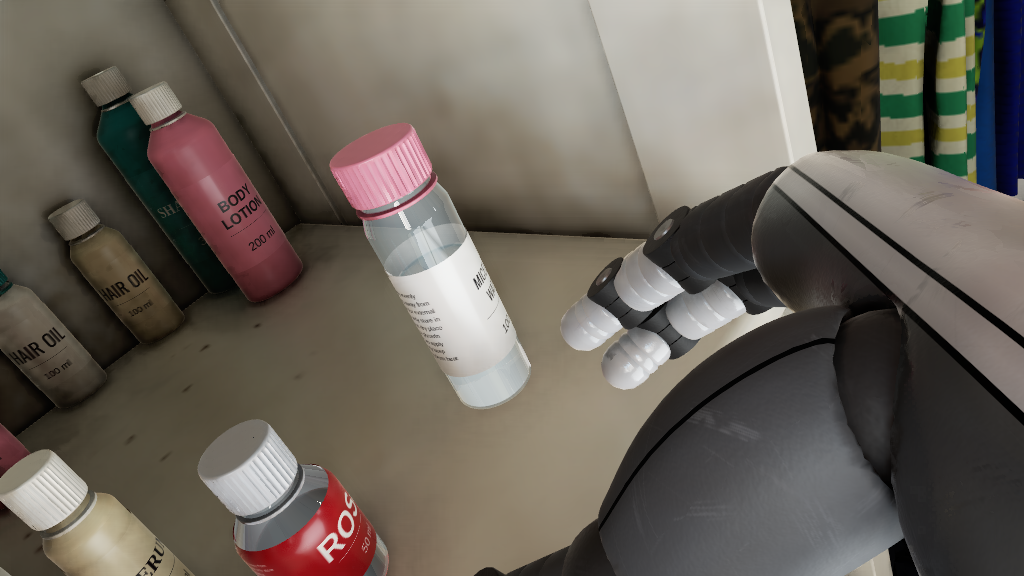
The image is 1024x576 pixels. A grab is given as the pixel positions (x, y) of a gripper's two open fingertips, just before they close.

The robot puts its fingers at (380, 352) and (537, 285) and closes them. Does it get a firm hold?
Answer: Yes

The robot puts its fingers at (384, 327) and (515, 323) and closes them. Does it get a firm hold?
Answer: No

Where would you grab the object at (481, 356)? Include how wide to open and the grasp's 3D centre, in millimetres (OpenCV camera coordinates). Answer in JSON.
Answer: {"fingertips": [[395, 351], [525, 285]], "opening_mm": 66, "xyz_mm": [-23, 14, 319]}

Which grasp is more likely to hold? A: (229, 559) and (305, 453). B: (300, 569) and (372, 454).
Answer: A

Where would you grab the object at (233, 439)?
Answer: [[220, 553], [334, 456]]

